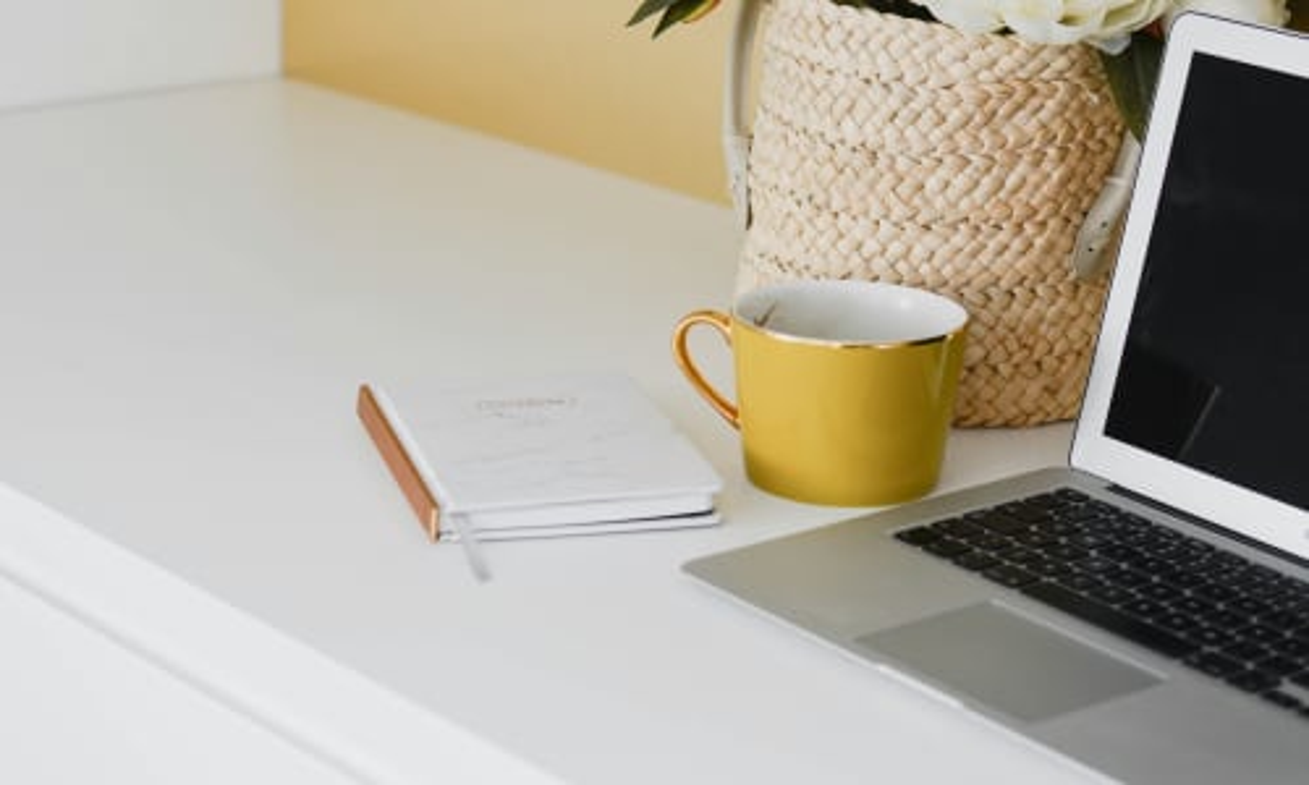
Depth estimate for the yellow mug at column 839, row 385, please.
1.35 m.
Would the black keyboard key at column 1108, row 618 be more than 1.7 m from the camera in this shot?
No.
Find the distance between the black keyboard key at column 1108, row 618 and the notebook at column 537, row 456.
0.24 m.
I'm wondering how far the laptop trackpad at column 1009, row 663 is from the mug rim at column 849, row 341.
0.21 m.
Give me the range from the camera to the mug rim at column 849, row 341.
1.41 m.
